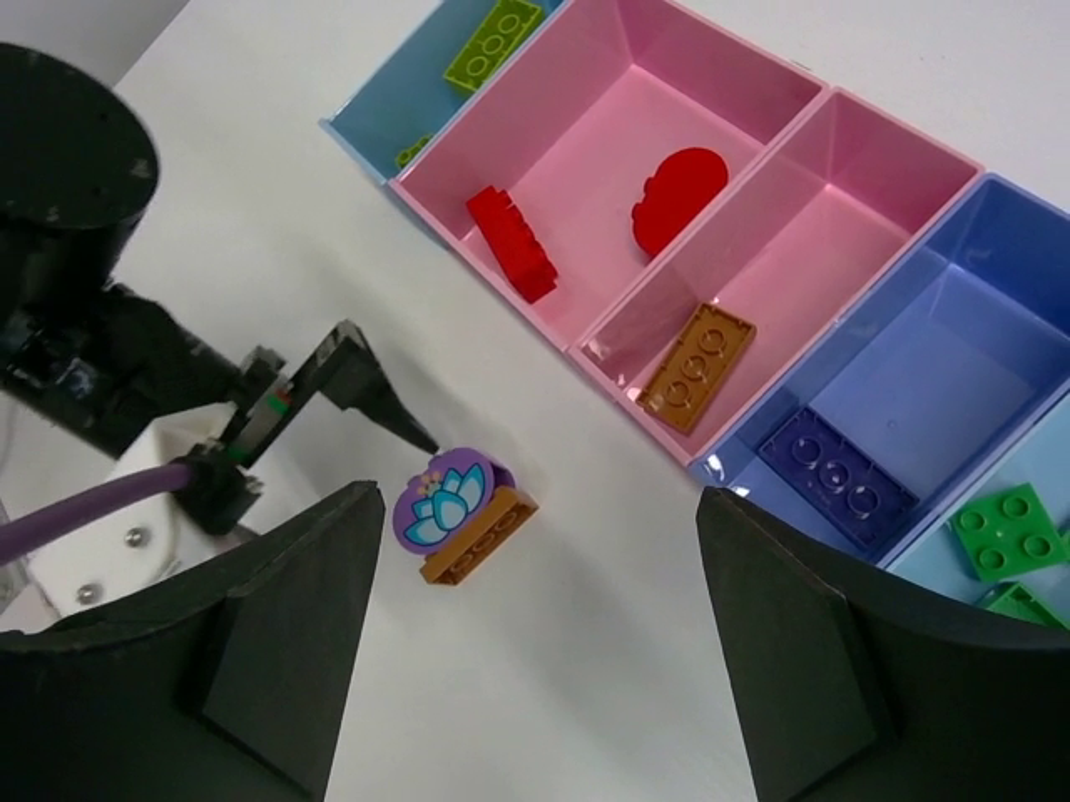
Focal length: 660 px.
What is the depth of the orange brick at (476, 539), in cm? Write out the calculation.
True span ≈ 6.5 cm
Edges: (433, 582), (524, 493)
Span in the image = √((524 − 433)² + (582 − 493)²) = 127 px
Depth = focal length × true span ÷ span in the image = 660 × 6.5 ÷ 127 = 33.8 cm
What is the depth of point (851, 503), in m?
0.293
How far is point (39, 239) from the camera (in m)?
0.177
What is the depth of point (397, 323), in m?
0.415
